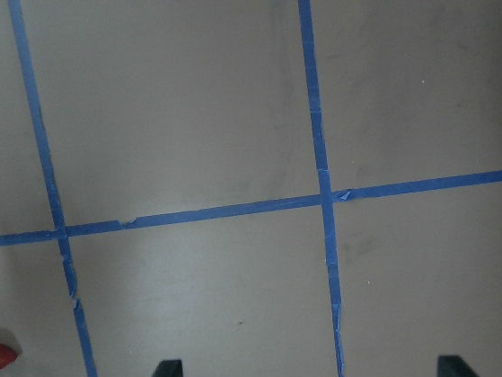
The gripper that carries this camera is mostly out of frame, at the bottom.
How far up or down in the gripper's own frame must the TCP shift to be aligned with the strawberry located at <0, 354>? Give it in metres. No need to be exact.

down by 0.09

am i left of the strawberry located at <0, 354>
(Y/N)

N

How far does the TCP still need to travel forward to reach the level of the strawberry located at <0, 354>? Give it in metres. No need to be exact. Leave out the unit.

0.22

